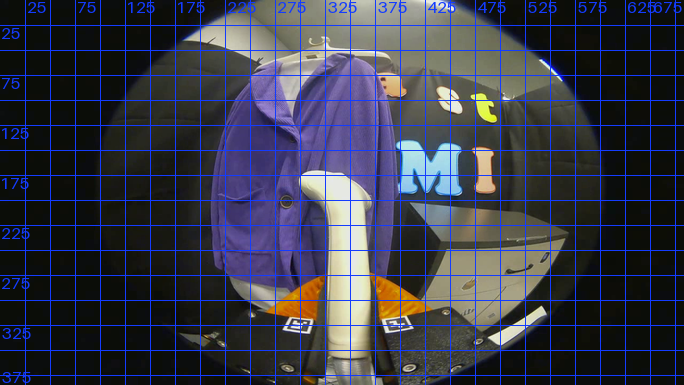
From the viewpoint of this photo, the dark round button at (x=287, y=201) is 26.3 centimeters away.
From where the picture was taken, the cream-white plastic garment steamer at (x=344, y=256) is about 11.8 centimeters away.
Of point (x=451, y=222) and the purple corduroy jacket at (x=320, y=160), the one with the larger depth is point (x=451, y=222).
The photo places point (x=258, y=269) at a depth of 28.8 centimeters.
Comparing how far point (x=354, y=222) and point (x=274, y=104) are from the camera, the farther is point (x=274, y=104).
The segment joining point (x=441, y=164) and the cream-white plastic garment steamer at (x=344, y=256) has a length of 84.9 centimeters.
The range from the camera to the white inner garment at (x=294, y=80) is 28.7 centimeters.
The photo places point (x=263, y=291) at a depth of 29.9 centimeters.
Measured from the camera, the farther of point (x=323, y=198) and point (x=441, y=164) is point (x=441, y=164).
